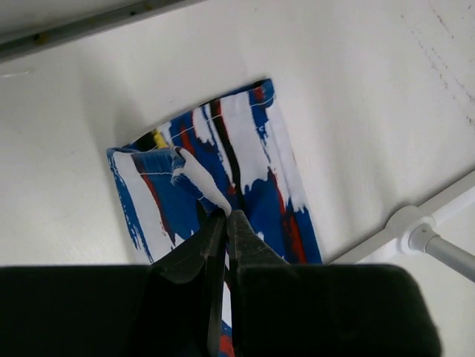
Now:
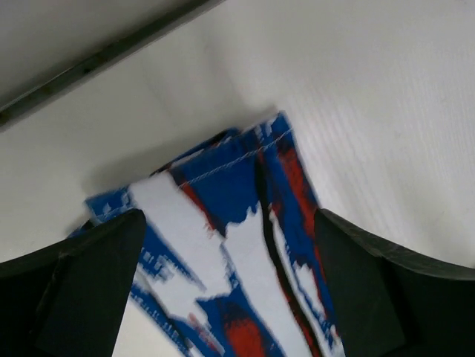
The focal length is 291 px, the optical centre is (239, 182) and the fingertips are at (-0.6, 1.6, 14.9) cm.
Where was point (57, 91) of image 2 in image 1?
[102, 25]
